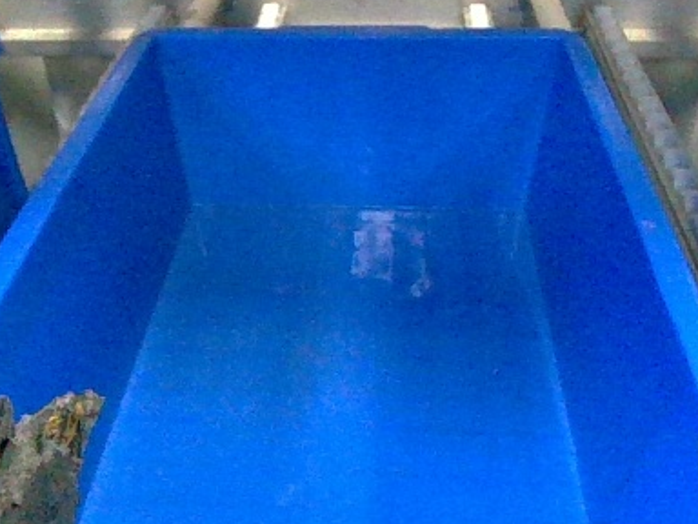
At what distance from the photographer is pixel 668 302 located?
0.35 meters

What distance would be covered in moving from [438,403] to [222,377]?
157 mm

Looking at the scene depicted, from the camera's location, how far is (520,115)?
0.62 metres

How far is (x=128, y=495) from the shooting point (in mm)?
449

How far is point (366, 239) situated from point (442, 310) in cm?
11.1

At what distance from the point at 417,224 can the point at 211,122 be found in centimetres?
20.8

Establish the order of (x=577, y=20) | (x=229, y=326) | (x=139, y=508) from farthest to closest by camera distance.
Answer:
(x=577, y=20) → (x=229, y=326) → (x=139, y=508)

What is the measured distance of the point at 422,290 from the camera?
606 mm

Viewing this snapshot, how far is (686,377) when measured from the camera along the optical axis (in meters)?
0.33

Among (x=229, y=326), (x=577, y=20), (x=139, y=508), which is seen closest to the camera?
(x=139, y=508)

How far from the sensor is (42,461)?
0.09 meters

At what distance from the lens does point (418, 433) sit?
19.28 inches

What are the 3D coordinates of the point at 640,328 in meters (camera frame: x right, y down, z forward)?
(0.155, 0.035, 0.388)

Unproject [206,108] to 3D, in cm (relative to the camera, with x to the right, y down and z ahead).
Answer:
(-12.4, -13.4, 62.8)

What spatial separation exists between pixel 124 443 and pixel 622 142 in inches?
15.05

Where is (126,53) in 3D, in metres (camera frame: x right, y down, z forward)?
(-0.175, -0.164, 0.564)

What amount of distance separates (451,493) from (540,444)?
0.07 m

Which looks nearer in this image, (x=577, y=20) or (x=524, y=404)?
(x=524, y=404)

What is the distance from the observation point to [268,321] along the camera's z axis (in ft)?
1.89

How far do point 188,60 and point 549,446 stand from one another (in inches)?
16.26

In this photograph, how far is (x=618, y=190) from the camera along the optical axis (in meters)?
0.44

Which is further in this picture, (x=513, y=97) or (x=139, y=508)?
(x=513, y=97)

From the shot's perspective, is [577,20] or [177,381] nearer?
[177,381]
